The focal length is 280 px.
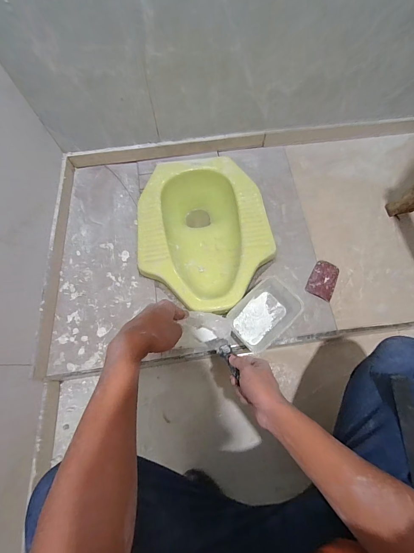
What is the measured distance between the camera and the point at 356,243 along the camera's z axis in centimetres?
79.4

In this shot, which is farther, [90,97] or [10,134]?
[90,97]

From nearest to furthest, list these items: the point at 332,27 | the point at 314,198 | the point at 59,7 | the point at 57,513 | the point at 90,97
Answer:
the point at 57,513
the point at 59,7
the point at 332,27
the point at 90,97
the point at 314,198

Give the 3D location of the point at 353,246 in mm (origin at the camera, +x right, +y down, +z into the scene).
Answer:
(414, -85, 789)

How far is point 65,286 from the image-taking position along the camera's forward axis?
2.450 ft

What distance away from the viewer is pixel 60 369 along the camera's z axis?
0.680 meters

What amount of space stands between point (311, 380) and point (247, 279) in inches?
12.76

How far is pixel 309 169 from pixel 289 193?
0.107 metres

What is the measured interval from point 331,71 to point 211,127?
32.4 centimetres

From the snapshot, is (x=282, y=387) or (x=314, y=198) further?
(x=314, y=198)

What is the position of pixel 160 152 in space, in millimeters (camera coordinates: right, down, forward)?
(-144, -381, 863)

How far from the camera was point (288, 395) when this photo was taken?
725mm

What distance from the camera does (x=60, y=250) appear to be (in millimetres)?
767

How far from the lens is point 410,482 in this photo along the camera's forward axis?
0.379 metres

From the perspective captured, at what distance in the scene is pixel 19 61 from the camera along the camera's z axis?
58.7cm

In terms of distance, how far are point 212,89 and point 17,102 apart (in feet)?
1.492

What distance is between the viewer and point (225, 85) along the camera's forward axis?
697mm

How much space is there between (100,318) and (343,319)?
0.635 metres

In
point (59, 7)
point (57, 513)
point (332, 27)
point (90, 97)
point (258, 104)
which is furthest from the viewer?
point (258, 104)

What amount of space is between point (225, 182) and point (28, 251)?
0.542 m

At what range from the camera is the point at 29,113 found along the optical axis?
2.222 feet

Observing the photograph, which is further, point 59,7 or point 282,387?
point 282,387

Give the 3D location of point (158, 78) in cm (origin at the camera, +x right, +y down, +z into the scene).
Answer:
(-11.4, -46.6, 66.0)
